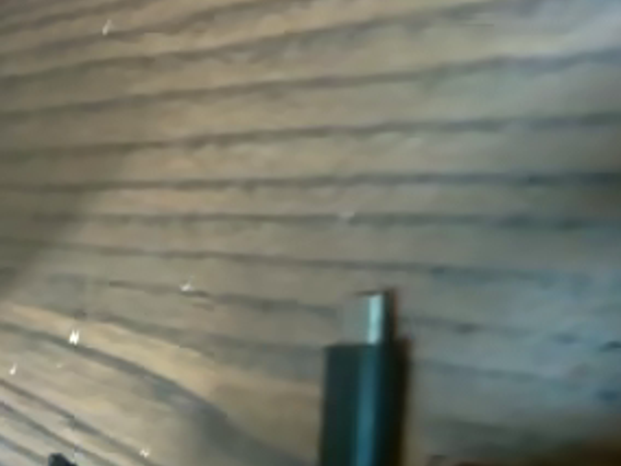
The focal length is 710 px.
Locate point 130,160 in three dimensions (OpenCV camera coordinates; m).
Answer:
(-0.033, -0.013, 0.129)

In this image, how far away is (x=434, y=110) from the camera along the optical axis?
0.10 metres

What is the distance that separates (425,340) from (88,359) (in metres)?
0.07

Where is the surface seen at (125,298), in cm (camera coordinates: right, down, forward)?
(-3.4, 1.2, 12.9)

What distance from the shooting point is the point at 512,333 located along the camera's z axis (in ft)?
0.32

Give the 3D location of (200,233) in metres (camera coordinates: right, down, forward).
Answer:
(-0.019, 0.000, 0.121)

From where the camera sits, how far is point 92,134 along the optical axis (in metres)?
0.13

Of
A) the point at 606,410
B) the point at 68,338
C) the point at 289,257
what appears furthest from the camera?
the point at 68,338

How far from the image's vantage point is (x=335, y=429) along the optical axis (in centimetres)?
10.2

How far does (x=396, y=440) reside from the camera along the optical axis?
10.4 cm

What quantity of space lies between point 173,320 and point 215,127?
0.112 ft

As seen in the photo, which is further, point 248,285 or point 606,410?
point 248,285

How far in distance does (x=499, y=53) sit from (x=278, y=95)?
0.04m

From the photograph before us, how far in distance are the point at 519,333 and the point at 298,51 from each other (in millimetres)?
54

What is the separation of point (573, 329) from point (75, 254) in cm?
9.0

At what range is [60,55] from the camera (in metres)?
0.14

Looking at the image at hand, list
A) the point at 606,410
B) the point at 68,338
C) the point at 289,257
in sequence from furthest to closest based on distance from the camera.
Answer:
1. the point at 68,338
2. the point at 289,257
3. the point at 606,410

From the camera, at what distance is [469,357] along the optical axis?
0.10 metres

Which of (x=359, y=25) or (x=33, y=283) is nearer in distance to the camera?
(x=359, y=25)

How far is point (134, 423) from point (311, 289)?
4.5cm

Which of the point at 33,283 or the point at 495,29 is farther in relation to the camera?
the point at 33,283

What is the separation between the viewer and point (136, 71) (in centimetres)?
12.8

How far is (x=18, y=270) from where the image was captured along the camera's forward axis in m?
0.14
